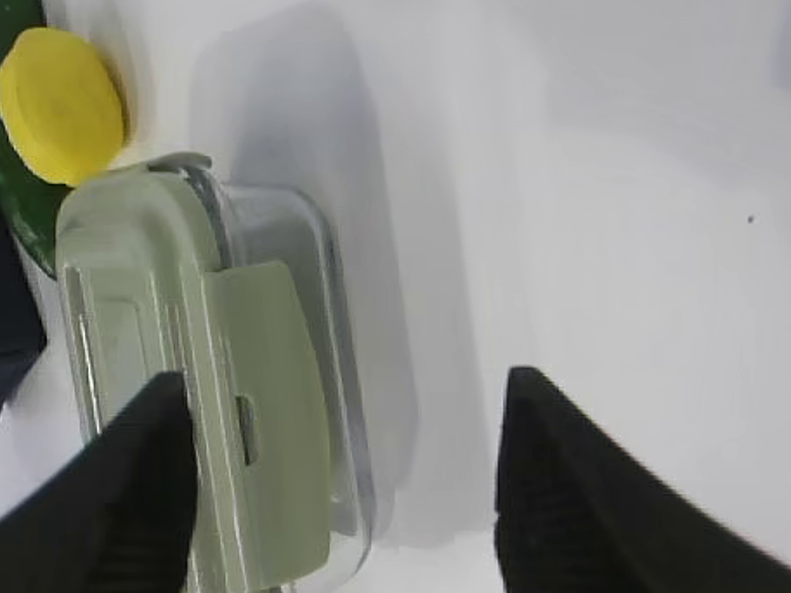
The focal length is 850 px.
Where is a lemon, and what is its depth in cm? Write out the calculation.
Pixel: (59, 106)
Edge pixels: (7, 130), (110, 78)
Apparent size = sqrt((110 - 7)^2 + (130 - 78)^2) = 115 px
True size ≈ 4.5 cm
Distance from the camera = focal length * true size / apparent size = 850 * 4.5 / 115 = 33.3 cm
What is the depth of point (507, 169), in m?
0.203
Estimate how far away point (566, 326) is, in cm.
19.6
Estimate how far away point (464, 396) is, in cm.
22.6
